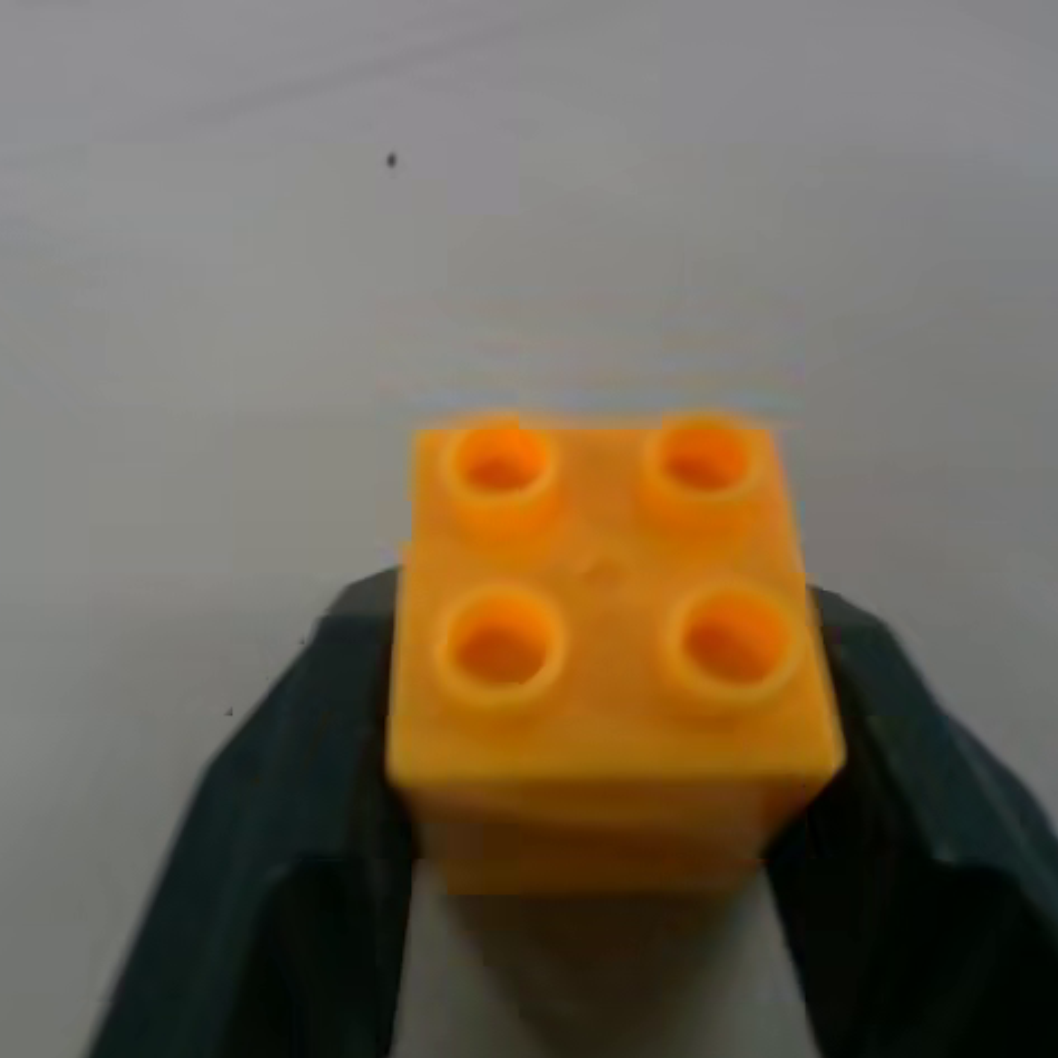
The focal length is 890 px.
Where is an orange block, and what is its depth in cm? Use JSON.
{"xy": [605, 649], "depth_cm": 6.8}
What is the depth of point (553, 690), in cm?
6.5
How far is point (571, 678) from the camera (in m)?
0.07
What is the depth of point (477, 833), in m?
0.07
